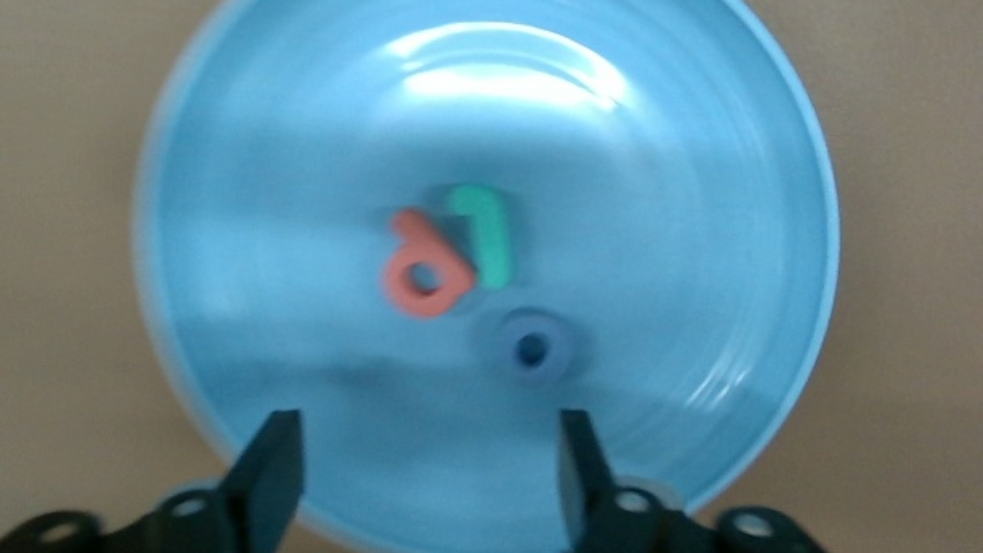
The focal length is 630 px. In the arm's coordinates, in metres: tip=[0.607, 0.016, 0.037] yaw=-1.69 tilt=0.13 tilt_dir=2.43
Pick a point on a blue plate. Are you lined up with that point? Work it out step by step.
Blue plate: pixel (708, 94)
Going straight down, the gripper lands at: (445, 369)
Gap right in the picture ≈ 0.078 m
Gap up in the picture ≈ 0.086 m
Picture right, in the arm's axes = (cos(yaw), sin(yaw)) = (cos(-1.69), sin(-1.69)) = (-0.119, -0.993)
Picture up, in the arm's axes = (-sin(yaw), cos(yaw)) = (0.993, -0.119)
Move = gap right · picture right + gap up · picture up = 0.078 · (-0.119, -0.993) + 0.086 · (0.993, -0.119) = (0.076, -0.088) m
Goal = tip + move = (0.607, 0.016) + (0.076, -0.088) = (0.683, -0.072) m
Length of the move = √(0.076² + (-0.088)²) = 0.116 m
Lined up (within 0.02 m)? 0.116 ≥ 0.02, so no
